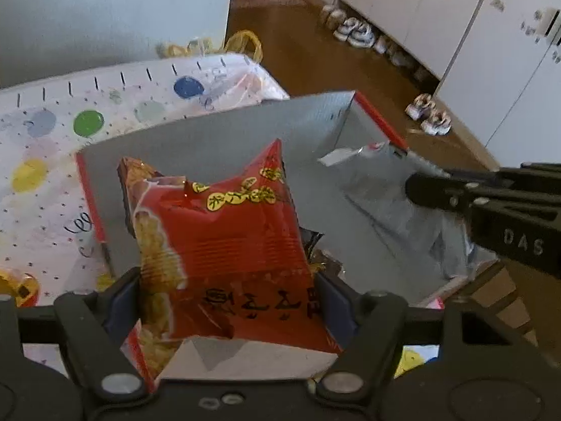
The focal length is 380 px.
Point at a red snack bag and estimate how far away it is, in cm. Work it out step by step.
Location: (223, 259)
Edge pixels: (141, 287), (302, 246)
Span in pixels = √((302 − 141)² + (287 − 246)²) = 166 px
Actual span ≈ 5.8 cm
Distance from the camera = focal length × actual span / span in pixels = 380 × 5.8 / 166 = 13.3 cm
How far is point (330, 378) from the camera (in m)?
0.062
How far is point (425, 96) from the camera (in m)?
1.727
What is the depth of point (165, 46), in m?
1.202
